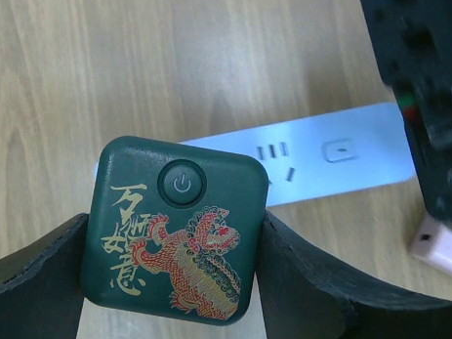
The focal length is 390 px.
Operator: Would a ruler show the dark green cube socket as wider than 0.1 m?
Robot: nope
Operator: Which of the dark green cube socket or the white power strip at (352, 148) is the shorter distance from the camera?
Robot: the dark green cube socket
